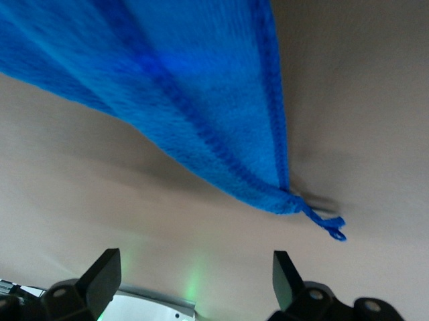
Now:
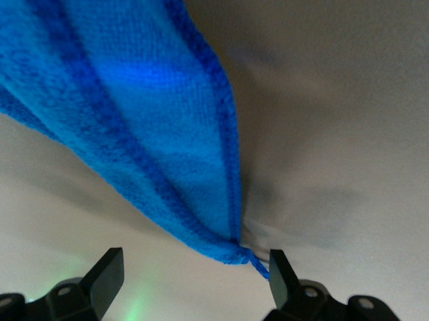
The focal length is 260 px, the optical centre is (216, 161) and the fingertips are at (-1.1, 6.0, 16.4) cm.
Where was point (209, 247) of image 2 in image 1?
[259, 196]
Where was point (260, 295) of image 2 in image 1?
[316, 248]
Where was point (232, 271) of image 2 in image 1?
[286, 223]
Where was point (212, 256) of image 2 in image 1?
[263, 207]
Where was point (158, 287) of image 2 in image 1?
[213, 253]
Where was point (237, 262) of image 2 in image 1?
[290, 211]
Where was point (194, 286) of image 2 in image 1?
[248, 246]
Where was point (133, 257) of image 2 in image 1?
[186, 226]
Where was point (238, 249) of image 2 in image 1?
[289, 197]
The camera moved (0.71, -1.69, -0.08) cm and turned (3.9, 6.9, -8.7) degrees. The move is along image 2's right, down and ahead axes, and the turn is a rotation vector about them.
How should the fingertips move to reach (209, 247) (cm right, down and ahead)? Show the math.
Same point in image 1: (259, 196)
Lens distortion: small
Without the rotation = (259, 196) rotated by (-3.9, -6.9, 8.7) degrees = (221, 217)
Shift in y = 217 - 247 = -30 px
Pixels from centre = 217 - 161 = 56 px
Depth = (focal length * move down - pixels from centre * move ahead) / shift = (260 * (-1.69) - 56 * (-0.08)) / (-30) = (-439.4 - (-4.48)) / (-30) = -434.92 / (-30) = 14.5 cm
Right of the camera = (x - centre x) * depth / focal length = (209 - 216) * 14.5 / 260 = -0.4 cm
Down from the camera = (y - centre y) * depth / focal length = (247 - 161) * 14.5 / 260 = 4.8 cm
Offset = (right, down, depth) - fingertips = (-0.4, 4.8, 14.5) - (-1.1, 6.0, 16.4) = (0.7, -1.2, -1.9) cm
If I closed now, would that point be between the fingertips? maybe
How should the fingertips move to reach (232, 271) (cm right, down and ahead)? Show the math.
Same point in image 1: (286, 223)
Lens distortion: small
Without the rotation = (286, 223) rotated by (-3.9, -6.9, 8.7) degrees = (243, 248)
Shift in y = 248 - 271 = -23 px
Pixels from centre = 248 - 161 = 87 px
Depth = (focal length * move down - pixels from centre * move ahead) / shift = (260 * (-1.69) - 87 * (-0.08)) / (-23) = (-439.4 - (-6.96)) / (-23) = -432.44 / (-23) = 18.8 cm
Right of the camera = (x - centre x) * depth / focal length = (232 - 216) * 18.8 / 260 = 1.2 cm
Down from the camera = (y - centre y) * depth / focal length = (271 - 161) * 18.8 / 260 = 8.0 cm
Offset = (right, down, depth) - fingertips = (1.2, 8.0, 18.8) - (-1.1, 6.0, 16.4) = (2.3, 2.0, 2.4) cm
If I closed now, would that point be between the fingertips? no
